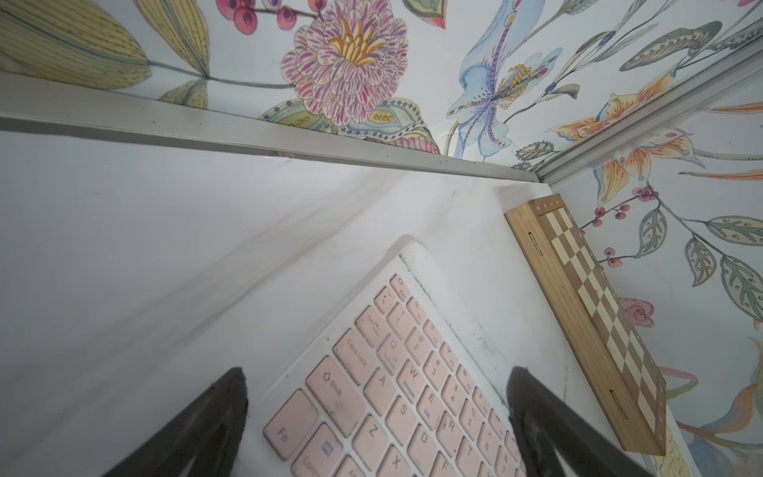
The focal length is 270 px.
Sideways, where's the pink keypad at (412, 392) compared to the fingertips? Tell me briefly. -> Taken left-right from the claw, the pink keypad at (412, 392) is located 1.8cm right.
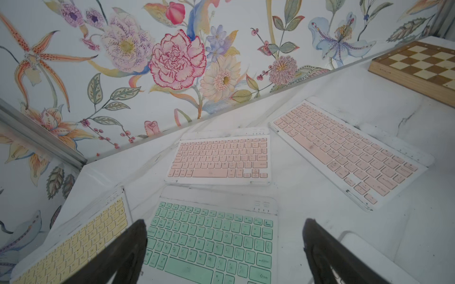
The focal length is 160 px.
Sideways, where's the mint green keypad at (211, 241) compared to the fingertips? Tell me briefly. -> Taken left-right from the claw, the mint green keypad at (211, 241) is located 2.3cm left.
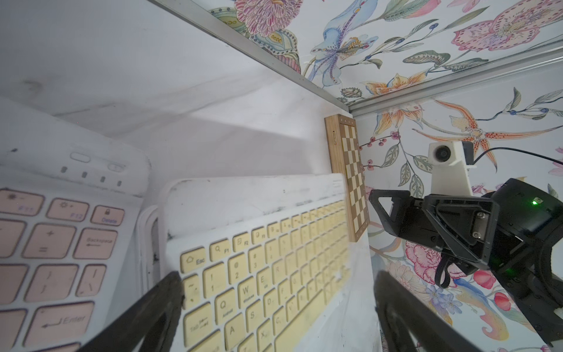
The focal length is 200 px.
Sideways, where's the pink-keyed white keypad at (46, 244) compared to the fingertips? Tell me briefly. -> Taken left-right from the claw, the pink-keyed white keypad at (46, 244) is located 11.1cm left.
